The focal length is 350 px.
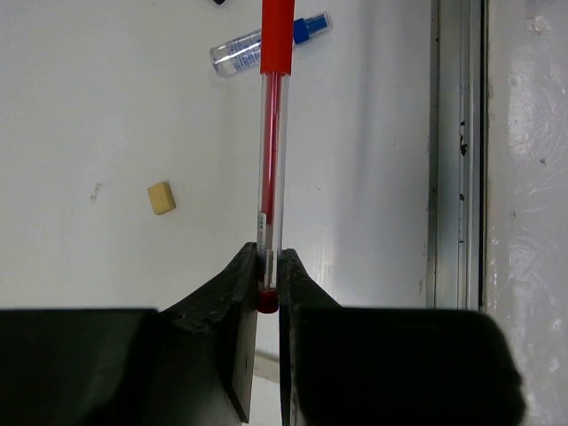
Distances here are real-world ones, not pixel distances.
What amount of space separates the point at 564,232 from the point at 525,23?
0.655ft

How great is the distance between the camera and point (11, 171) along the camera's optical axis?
1.507ft

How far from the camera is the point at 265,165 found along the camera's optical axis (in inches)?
4.72

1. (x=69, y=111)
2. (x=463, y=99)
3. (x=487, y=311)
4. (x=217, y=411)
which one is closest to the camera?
(x=217, y=411)

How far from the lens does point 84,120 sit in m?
0.439

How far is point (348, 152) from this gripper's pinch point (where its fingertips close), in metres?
0.239

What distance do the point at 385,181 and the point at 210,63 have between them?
242 mm

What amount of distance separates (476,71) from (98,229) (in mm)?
456

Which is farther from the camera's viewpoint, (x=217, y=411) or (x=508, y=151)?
(x=508, y=151)

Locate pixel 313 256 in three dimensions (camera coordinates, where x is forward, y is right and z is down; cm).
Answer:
(36.2, 3.1, 4.1)

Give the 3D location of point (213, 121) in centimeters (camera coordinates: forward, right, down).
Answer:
(39.8, -8.1, -10.9)

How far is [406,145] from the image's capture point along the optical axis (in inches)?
13.77

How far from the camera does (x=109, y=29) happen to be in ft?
1.445

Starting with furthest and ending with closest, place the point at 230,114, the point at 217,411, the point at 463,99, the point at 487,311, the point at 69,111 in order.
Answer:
1. the point at 69,111
2. the point at 230,114
3. the point at 463,99
4. the point at 487,311
5. the point at 217,411

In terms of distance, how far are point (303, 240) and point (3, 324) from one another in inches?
13.20

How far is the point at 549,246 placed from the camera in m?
0.311

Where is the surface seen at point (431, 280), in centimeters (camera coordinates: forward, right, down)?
(33.7, 14.4, 6.2)

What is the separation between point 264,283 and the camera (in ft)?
0.411

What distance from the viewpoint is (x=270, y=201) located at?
0.399 feet

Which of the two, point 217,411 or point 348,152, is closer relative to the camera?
point 217,411

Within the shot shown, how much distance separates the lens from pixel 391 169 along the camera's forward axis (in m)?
0.351

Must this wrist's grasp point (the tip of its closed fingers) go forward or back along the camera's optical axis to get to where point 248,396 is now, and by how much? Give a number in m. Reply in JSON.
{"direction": "back", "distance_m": 0.028}

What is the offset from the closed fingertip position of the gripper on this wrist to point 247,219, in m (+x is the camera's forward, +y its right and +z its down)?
(0.231, -0.034, -0.013)

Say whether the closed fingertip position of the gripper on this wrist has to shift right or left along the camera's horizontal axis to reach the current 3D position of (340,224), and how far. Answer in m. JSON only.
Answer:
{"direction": "right", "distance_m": 0.064}

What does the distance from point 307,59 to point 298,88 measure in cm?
3.3

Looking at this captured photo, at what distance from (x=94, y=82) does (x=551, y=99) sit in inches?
19.96
